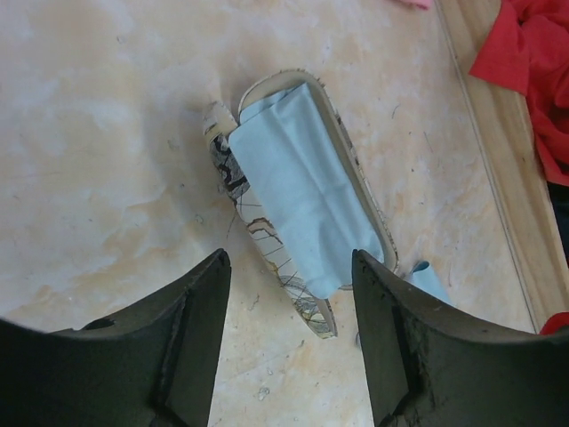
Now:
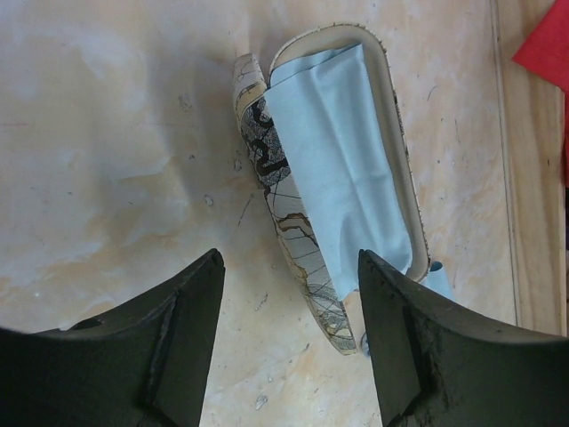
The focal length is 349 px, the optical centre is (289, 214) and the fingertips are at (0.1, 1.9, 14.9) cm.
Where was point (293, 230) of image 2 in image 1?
[260, 232]
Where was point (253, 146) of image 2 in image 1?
[220, 169]
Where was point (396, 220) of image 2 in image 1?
[362, 221]
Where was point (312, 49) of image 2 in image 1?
[269, 91]
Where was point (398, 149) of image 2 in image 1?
[351, 162]
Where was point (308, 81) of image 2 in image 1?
[271, 116]
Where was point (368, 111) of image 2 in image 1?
[321, 134]
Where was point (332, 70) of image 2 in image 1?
[287, 106]
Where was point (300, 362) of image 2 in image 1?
[297, 357]
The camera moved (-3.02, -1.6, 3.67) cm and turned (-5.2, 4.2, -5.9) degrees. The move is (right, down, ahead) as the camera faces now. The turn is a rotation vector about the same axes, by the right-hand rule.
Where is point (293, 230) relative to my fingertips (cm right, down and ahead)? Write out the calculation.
In image 1: (260, 232)
Lens distortion: small
Without the rotation = (260, 232) rotated by (5.2, -4.2, 5.9) degrees = (234, 196)
Disparity in x = 234 - 293 = -59 px
Pixels from centre = 234 - 289 = -55 px
Depth = (focal length × move right - pixels from centre × move ahead) / disparity = (349 × (-3.02) - (-55) × 3.67) / (-59) = (-1053.98 - (-201.85)) / (-59) = -852.13 / (-59) = 14.4 cm
Right of the camera = (x - centre x) × depth / focal length = (293 - 289) × 14.4 / 349 = 0.2 cm
Down from the camera = (y - centre y) × depth / focal length = (230 - 214) × 14.4 / 349 = 0.7 cm
Offset = (right, down, depth) - fingertips = (0.2, 0.7, 14.4) - (0.1, 1.9, 14.9) = (0.1, -1.2, -0.5) cm
Between the fingers? maybe
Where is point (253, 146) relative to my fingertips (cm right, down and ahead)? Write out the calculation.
In image 1: (220, 169)
Lens distortion: small
Without the rotation = (220, 169) rotated by (5.2, -4.2, 5.9) degrees = (198, 127)
Disparity in x = 198 - 253 = -55 px
Pixels from centre = 198 - 289 = -91 px
Depth = (focal length × move right - pixels from centre × move ahead) / disparity = (349 × (-3.02) - (-91) × 3.67) / (-55) = (-1053.98 - (-333.97)) / (-55) = -720.01 / (-55) = 13.1 cm
Right of the camera = (x - centre x) × depth / focal length = (253 - 289) × 13.1 / 349 = -1.4 cm
Down from the camera = (y - centre y) × depth / focal length = (146 - 214) × 13.1 / 349 = -2.6 cm
Offset = (right, down, depth) - fingertips = (-1.4, -2.6, 13.1) - (0.1, 1.9, 14.9) = (-1.5, -4.5, -1.8) cm
Between the fingers? no
